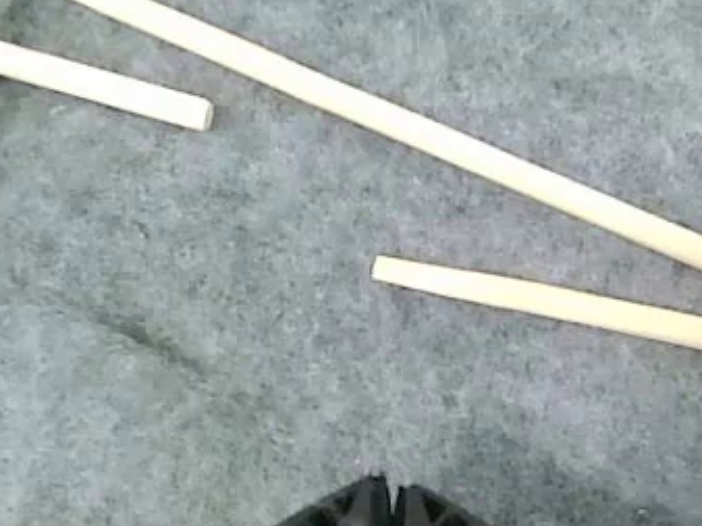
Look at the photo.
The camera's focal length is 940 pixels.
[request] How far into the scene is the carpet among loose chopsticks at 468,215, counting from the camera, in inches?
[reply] ~6.8 inches
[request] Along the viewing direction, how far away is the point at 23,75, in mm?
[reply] ~181 millimeters
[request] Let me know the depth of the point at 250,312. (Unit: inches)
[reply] ~6.5 inches
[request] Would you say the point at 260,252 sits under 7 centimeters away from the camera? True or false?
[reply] False
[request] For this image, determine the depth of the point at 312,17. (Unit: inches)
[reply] ~7.3 inches
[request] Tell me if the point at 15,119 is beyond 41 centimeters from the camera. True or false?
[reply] False
